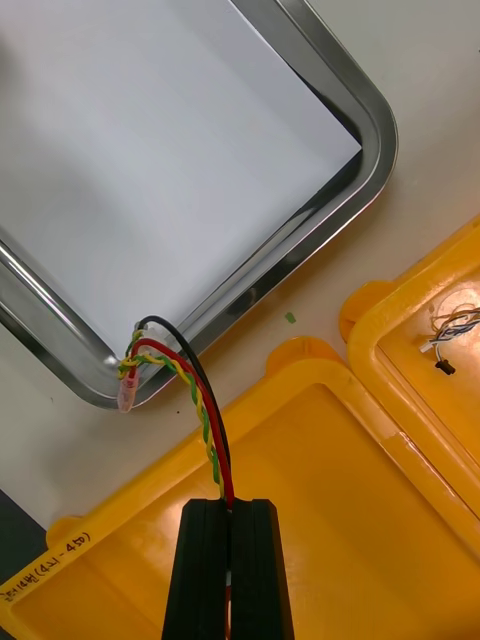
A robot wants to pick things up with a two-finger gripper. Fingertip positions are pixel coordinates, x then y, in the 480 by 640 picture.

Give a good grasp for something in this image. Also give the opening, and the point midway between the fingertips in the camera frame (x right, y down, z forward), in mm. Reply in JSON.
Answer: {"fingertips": [[406, 320], [462, 388]], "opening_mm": 66, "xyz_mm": [140, 25, 270]}

